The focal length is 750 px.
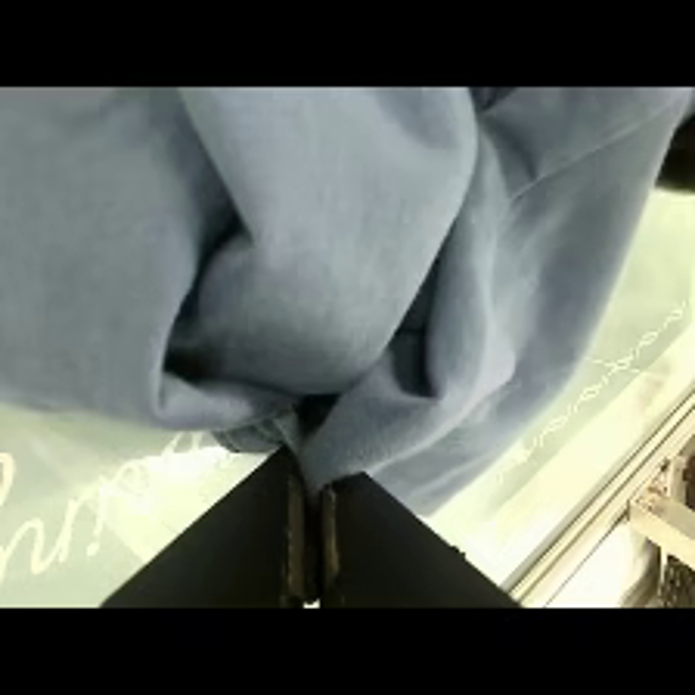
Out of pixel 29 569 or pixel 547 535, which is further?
pixel 547 535

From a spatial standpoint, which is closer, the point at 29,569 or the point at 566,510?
the point at 29,569

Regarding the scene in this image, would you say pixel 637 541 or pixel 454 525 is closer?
pixel 454 525

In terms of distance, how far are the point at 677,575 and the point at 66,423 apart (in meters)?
0.514

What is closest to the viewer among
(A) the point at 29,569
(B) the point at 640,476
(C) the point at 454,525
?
(A) the point at 29,569

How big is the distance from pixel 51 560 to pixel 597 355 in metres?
0.306

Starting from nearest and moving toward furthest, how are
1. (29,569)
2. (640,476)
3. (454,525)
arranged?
(29,569), (454,525), (640,476)

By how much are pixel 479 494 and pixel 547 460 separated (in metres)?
0.064

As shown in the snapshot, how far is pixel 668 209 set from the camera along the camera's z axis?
0.414 metres

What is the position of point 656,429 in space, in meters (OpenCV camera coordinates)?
(0.220, 0.046, 0.493)

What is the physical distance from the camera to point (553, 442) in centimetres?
40.6

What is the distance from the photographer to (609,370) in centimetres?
42.1

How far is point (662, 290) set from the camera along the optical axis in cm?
43.5

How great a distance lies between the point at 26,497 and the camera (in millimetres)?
195

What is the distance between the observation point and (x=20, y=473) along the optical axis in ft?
0.630

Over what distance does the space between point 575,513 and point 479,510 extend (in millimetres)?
114

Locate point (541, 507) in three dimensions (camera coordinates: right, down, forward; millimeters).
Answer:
(123, 83, 420)

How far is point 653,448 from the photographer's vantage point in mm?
496

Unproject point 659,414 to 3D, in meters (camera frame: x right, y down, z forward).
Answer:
(0.220, 0.036, 0.489)

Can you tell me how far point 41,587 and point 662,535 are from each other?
426 mm

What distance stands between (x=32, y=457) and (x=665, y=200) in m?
0.355

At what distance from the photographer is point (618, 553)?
1.641 ft

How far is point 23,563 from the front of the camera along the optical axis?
198mm
